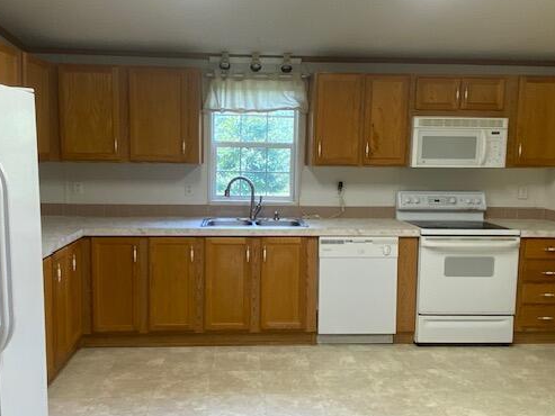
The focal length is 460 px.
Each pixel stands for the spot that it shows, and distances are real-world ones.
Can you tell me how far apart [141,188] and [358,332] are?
2127 millimetres

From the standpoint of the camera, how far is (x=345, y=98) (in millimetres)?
3654

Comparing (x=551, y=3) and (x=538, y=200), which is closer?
(x=551, y=3)

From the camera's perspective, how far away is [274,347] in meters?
3.50

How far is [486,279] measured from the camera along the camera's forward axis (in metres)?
3.55

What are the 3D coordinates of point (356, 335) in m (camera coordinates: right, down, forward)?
(0.61, 0.98, 3.57)

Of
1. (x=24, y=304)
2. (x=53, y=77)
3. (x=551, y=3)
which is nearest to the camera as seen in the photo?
(x=24, y=304)

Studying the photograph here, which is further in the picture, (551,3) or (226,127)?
(226,127)

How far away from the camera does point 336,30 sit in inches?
127

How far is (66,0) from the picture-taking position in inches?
107

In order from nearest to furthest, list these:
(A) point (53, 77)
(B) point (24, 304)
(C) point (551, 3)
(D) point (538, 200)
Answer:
(B) point (24, 304) → (C) point (551, 3) → (A) point (53, 77) → (D) point (538, 200)

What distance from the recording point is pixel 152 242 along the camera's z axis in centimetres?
339

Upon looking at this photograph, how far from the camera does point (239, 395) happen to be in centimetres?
276

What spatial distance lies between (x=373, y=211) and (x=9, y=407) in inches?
120

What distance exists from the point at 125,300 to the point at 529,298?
10.1ft

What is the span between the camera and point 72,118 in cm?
350

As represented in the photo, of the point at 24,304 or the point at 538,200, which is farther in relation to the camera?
the point at 538,200

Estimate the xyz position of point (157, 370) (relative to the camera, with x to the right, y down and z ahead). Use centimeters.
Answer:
(-80, 108, 308)

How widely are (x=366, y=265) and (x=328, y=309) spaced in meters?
0.44

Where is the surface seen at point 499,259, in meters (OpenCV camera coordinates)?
(1.69, 0.39, 3.55)

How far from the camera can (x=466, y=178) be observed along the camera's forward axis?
4.09m

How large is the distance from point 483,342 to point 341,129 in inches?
77.9

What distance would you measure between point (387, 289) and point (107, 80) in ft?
8.68
